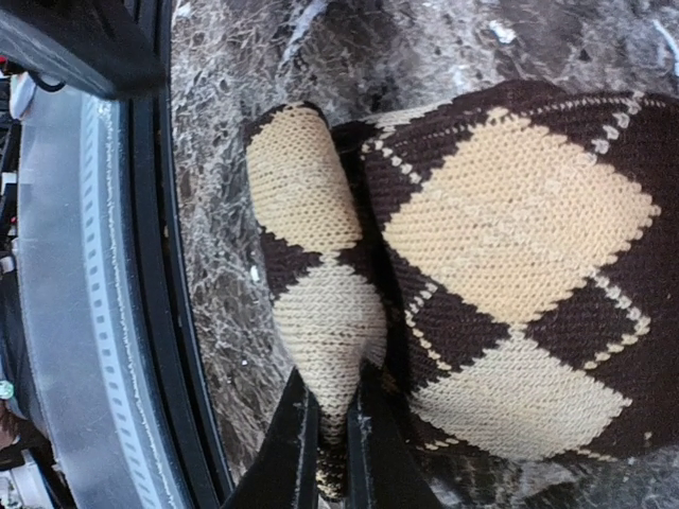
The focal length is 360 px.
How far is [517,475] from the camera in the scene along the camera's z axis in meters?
0.074

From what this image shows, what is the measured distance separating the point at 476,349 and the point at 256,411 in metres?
0.092

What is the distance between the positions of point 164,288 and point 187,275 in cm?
2.2

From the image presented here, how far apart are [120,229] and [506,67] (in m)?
0.196

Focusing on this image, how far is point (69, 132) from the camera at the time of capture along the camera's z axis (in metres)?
0.244

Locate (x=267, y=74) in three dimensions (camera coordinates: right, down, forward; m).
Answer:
(-0.021, -0.064, 0.116)

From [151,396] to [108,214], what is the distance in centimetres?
10.7

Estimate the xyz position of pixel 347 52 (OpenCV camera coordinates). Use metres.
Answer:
(0.006, -0.061, 0.098)

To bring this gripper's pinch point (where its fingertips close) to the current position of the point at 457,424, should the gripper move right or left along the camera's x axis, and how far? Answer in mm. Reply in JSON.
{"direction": "right", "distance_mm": 27}

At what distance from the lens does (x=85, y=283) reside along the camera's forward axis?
0.216 meters

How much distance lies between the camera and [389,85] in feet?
0.298

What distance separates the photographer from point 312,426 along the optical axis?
6.3 cm

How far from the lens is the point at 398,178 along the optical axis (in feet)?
0.225

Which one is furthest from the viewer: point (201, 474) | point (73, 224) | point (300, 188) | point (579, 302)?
point (73, 224)

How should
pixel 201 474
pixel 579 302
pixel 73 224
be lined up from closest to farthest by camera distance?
pixel 579 302
pixel 201 474
pixel 73 224

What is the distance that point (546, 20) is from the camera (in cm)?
6.5

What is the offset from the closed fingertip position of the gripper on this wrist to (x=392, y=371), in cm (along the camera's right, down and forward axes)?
(1.4, -0.3, 0.0)

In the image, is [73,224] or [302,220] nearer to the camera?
[302,220]

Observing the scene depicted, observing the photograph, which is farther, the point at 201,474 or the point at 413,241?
the point at 201,474

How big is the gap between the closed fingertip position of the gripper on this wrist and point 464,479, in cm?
4.8

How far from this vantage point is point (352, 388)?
0.070 metres

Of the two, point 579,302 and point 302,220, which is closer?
point 579,302

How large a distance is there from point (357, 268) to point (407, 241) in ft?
0.038

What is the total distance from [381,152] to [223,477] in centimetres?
15.5

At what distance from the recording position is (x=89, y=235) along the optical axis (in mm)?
208

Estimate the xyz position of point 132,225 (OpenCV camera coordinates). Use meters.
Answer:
(-0.106, -0.016, 0.176)

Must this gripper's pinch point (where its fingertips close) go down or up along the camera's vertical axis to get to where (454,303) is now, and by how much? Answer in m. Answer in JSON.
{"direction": "up", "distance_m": 0.021}
